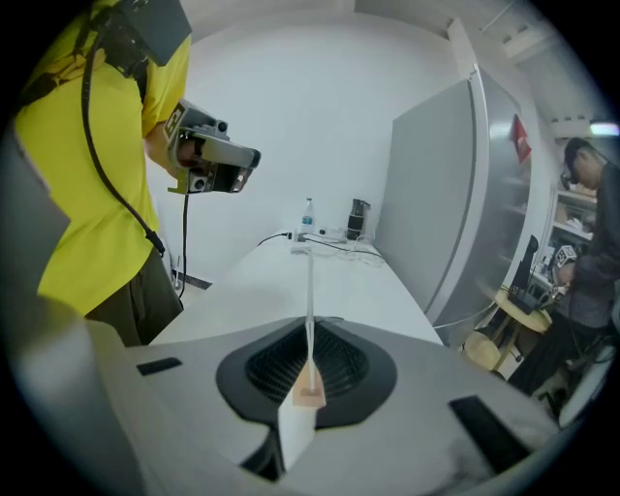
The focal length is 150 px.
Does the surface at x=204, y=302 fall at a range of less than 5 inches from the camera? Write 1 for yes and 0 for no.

0

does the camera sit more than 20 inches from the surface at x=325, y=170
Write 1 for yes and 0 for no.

1

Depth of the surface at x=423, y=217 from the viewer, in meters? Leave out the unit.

0.45

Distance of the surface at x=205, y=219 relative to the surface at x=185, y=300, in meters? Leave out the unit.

0.89

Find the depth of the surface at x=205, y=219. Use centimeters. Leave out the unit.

104

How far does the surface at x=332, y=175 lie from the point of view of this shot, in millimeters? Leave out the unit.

831

